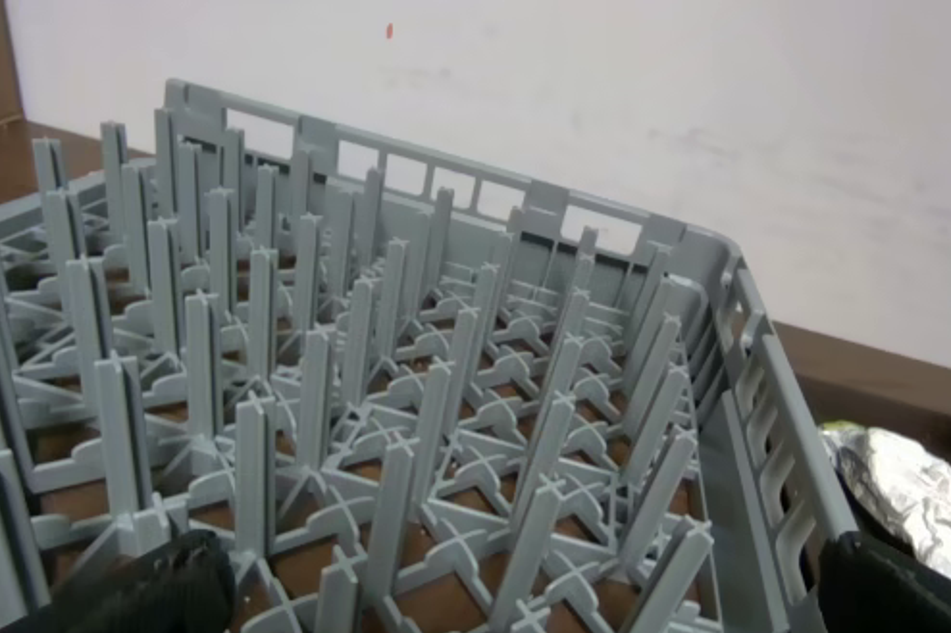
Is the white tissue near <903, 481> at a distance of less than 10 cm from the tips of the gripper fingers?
No
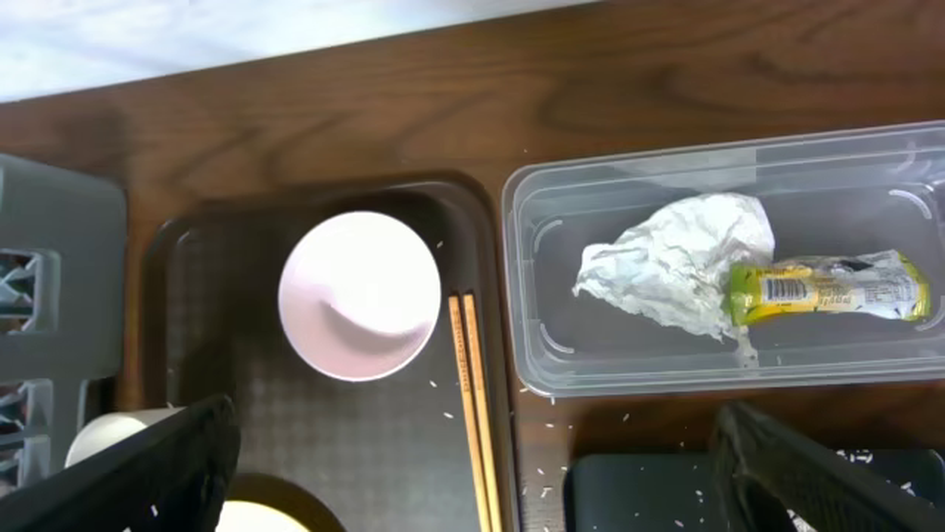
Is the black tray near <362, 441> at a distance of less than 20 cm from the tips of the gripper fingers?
No
